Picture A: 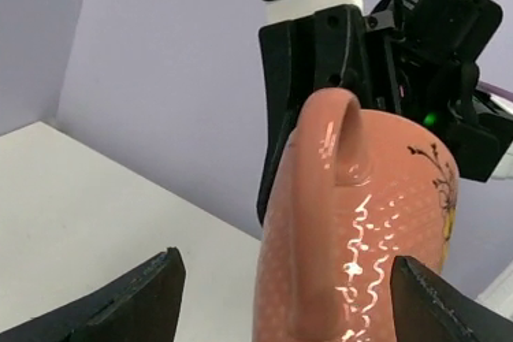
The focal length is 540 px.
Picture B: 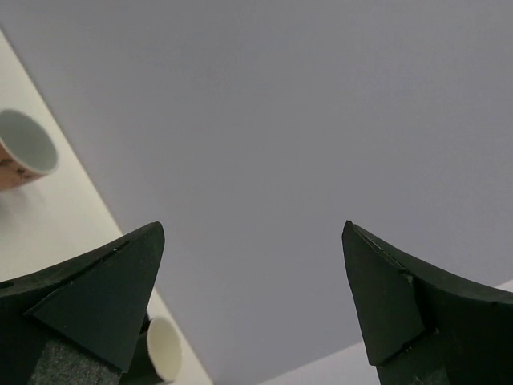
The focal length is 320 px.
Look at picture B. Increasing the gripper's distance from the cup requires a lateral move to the right.
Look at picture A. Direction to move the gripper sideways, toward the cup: right.
